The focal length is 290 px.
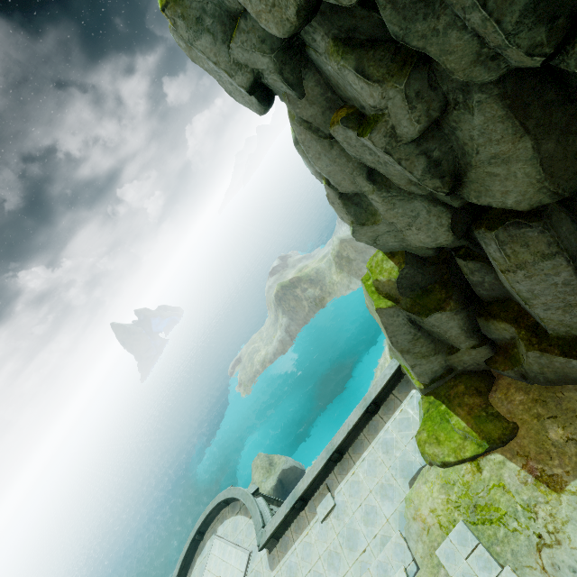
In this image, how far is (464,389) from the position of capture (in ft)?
43.1

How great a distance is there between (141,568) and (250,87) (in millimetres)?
102171

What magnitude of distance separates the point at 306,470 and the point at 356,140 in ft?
118

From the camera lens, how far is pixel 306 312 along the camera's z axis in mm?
52844

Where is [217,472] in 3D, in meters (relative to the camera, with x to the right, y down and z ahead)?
(-13.80, 35.95, 56.25)

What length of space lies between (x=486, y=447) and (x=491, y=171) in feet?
34.6

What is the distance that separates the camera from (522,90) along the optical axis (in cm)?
524

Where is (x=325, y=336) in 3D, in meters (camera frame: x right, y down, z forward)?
(6.30, 8.32, 49.78)

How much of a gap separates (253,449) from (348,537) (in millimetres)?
34048

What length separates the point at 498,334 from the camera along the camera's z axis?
12.1 meters

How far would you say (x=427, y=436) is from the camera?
43.6ft

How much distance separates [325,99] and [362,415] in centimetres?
1596

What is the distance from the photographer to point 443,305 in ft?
40.0

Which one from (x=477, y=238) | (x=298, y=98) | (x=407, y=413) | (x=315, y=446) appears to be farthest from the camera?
(x=315, y=446)

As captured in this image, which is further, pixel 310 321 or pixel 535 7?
pixel 310 321

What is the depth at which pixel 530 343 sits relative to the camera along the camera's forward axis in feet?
34.9

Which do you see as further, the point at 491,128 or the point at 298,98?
the point at 298,98

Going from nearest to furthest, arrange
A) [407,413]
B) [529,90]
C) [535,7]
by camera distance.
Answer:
[535,7], [529,90], [407,413]

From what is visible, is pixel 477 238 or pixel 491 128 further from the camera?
pixel 477 238

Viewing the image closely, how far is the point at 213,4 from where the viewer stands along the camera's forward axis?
6898 mm

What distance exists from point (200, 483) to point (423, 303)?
6544cm

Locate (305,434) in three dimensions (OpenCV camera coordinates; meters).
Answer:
(2.47, 21.58, 42.75)

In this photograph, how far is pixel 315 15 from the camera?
5512 millimetres
